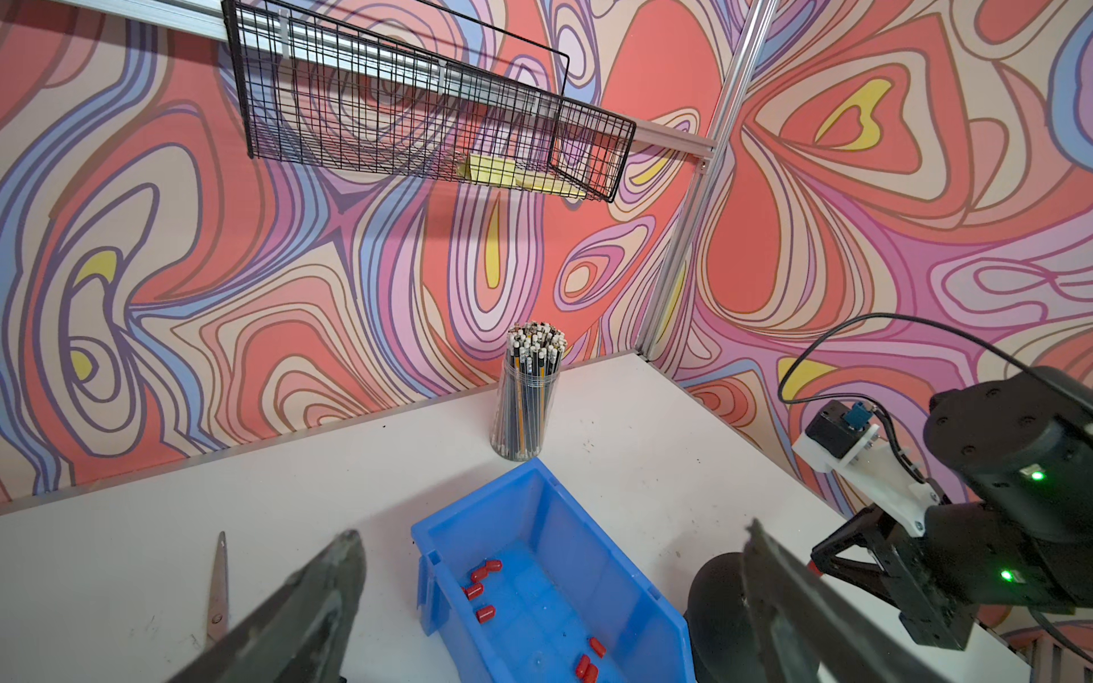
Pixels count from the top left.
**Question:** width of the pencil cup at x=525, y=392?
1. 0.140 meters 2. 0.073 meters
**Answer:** 2

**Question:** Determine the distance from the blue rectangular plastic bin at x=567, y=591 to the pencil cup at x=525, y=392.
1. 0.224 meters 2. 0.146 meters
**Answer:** 1

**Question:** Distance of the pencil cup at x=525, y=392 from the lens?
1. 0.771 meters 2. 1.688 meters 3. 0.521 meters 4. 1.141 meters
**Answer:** 3

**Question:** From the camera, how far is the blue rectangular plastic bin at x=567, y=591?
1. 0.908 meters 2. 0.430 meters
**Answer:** 2

